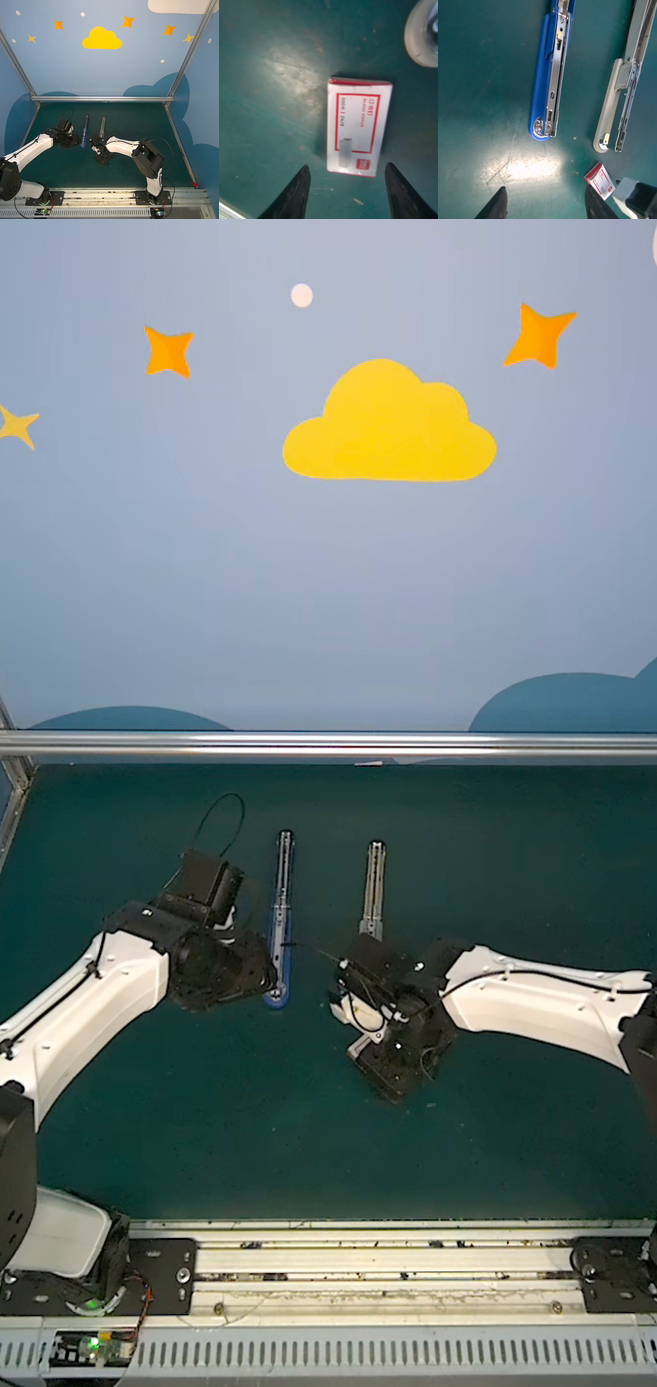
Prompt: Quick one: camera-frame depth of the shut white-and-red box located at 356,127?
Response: 81 mm.

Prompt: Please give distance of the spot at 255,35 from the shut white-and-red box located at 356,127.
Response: 85 mm.

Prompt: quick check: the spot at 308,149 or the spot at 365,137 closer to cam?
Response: The spot at 365,137.

